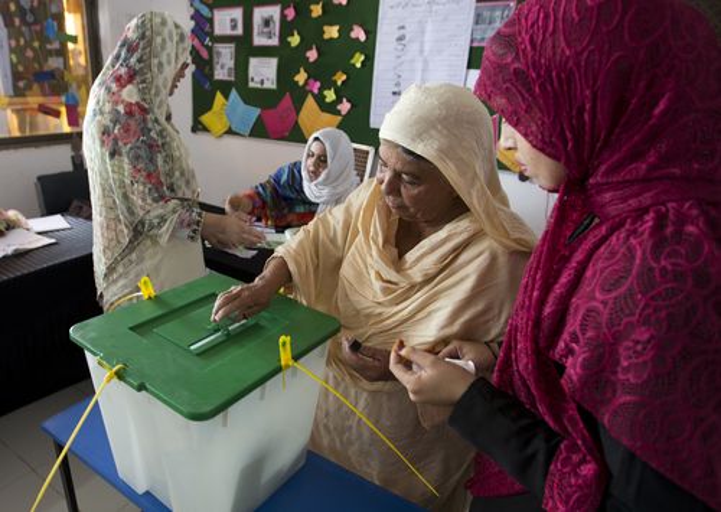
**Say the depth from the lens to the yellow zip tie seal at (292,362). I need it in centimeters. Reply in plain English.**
The distance from the camera to the yellow zip tie seal at (292,362) is 100.6 cm.

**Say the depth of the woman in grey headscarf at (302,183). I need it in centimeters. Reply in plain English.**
The distance from the camera to the woman in grey headscarf at (302,183) is 264.7 cm.

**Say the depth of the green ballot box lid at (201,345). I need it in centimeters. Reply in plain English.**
The distance from the camera to the green ballot box lid at (201,345) is 101.3 cm.

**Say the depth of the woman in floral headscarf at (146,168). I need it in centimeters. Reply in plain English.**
The distance from the camera to the woman in floral headscarf at (146,168) is 171.6 cm.

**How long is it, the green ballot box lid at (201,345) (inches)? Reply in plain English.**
The longest side of the green ballot box lid at (201,345) is approximately 17.2 in.

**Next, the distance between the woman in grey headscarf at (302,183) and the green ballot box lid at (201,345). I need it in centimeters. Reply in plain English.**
In the real scene, the woman in grey headscarf at (302,183) and the green ballot box lid at (201,345) are separated by 169.9 cm, point to point.

